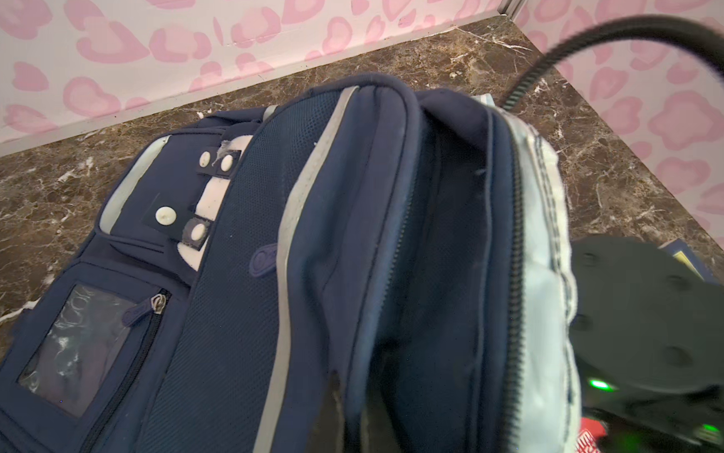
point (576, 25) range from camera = 55.6 cm
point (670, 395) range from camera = 10.1 cm
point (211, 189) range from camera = 26.2 cm
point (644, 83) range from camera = 50.7 cm
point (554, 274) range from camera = 7.4 cm
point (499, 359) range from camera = 7.0 cm
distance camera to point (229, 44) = 40.5 cm
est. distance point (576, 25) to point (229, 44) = 63.8 cm
